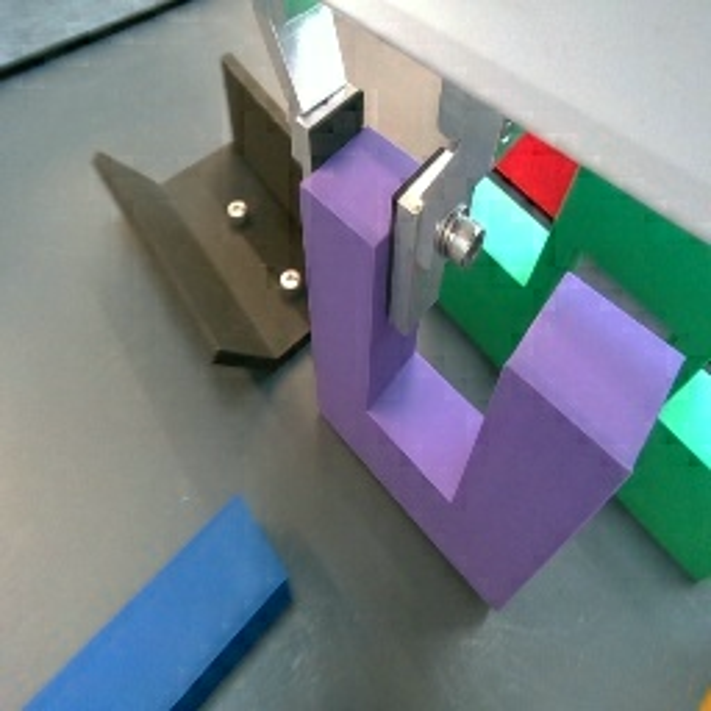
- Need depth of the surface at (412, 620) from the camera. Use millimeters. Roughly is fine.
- roughly 172 millimetres
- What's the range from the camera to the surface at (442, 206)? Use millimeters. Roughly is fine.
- roughly 109 millimetres
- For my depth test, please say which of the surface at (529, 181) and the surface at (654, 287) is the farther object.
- the surface at (529, 181)
